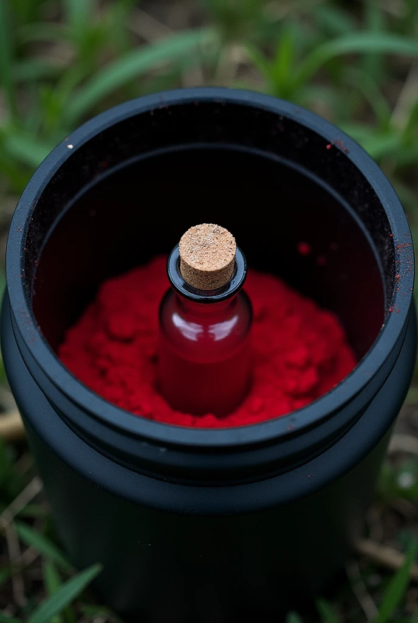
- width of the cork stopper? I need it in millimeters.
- 13 millimetres
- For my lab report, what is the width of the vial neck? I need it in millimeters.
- 17 millimetres
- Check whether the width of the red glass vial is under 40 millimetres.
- yes
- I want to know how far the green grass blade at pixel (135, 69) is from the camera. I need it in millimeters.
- 386 millimetres
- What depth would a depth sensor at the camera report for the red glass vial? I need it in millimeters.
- 276 millimetres
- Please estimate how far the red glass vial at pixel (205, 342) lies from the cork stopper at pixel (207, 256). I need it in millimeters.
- 29 millimetres
